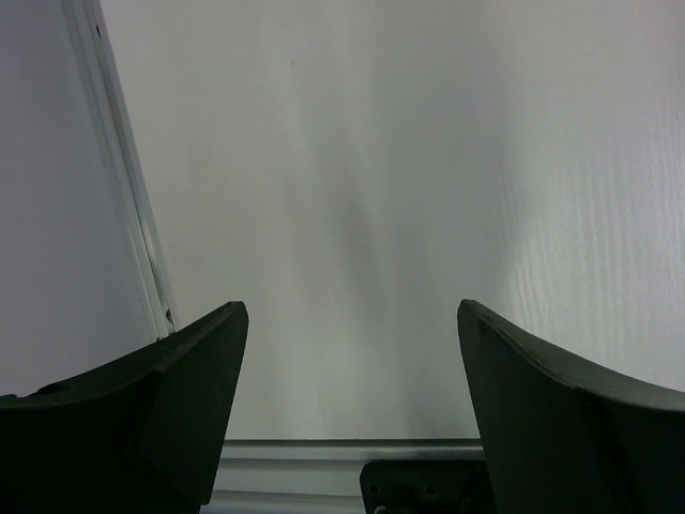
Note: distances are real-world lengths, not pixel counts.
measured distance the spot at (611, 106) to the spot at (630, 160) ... 30 millimetres
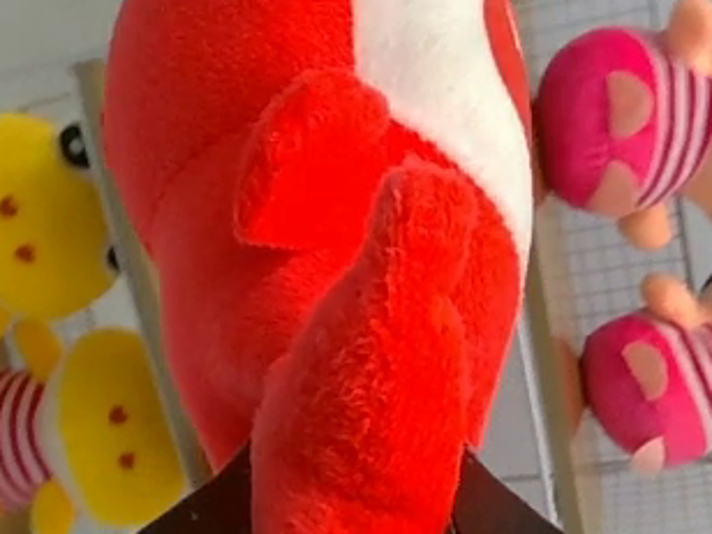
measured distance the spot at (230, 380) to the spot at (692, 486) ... 661 millimetres
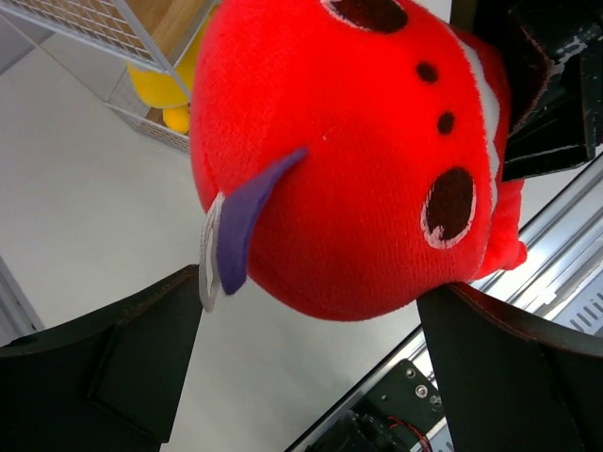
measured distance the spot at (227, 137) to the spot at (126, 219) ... 461 millimetres
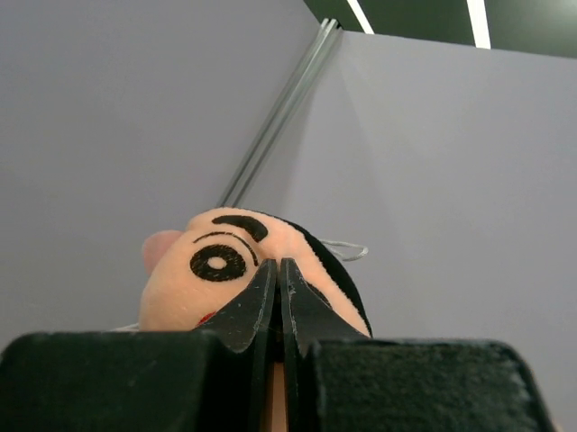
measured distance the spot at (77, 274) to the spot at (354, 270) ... 447 millimetres
